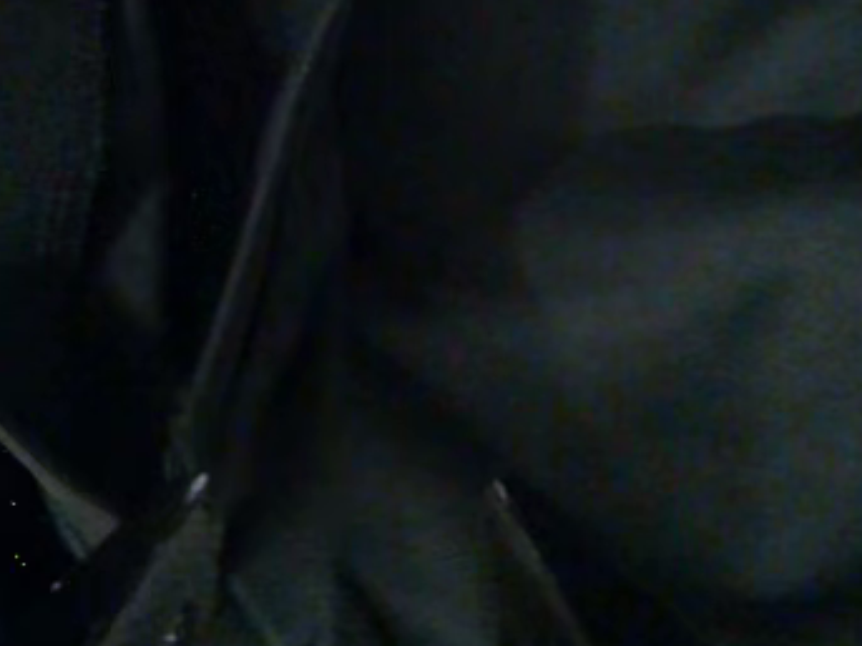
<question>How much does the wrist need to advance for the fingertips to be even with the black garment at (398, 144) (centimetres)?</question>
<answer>6.5cm</answer>
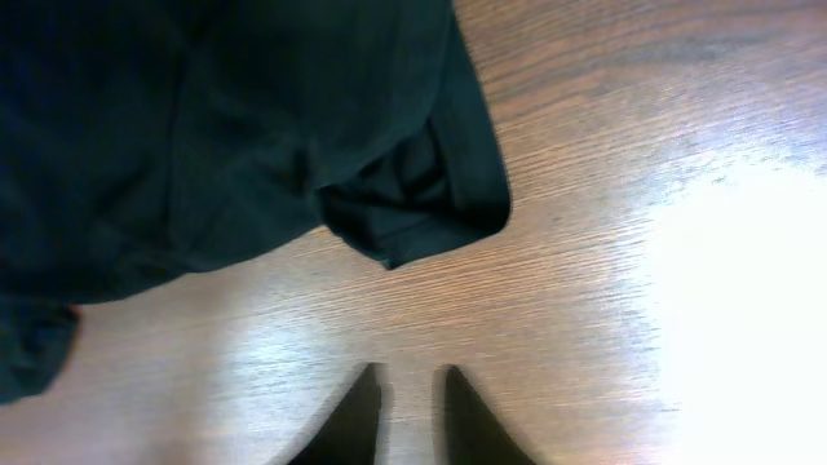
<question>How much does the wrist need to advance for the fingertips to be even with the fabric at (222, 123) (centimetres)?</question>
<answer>14.1cm</answer>
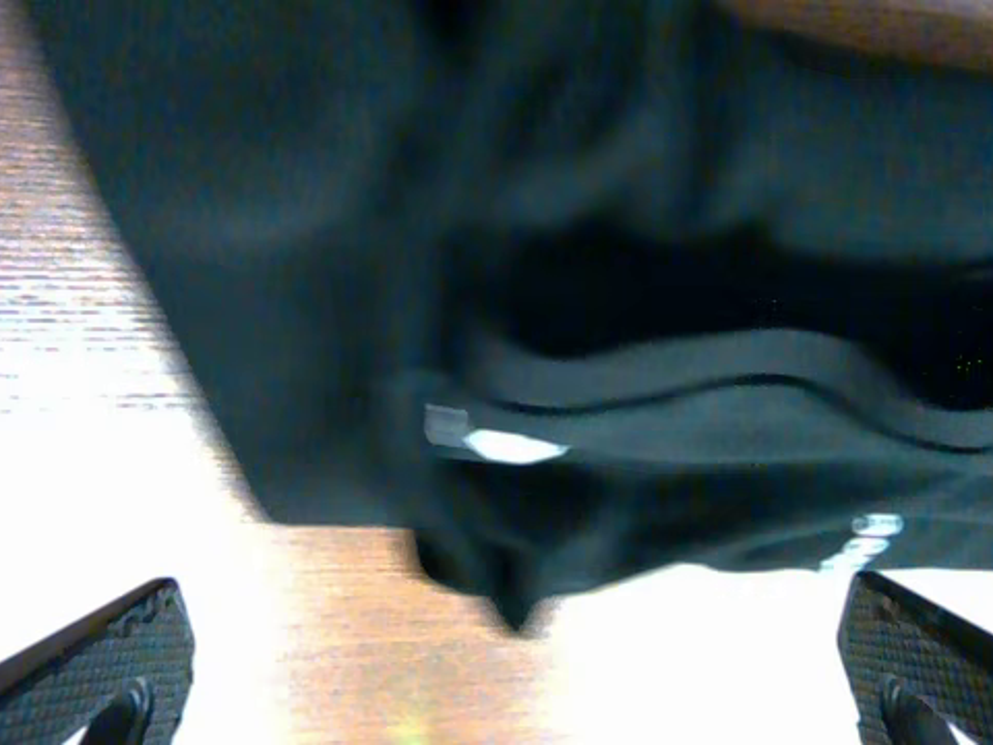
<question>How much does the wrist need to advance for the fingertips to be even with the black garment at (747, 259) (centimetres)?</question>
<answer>9.8cm</answer>
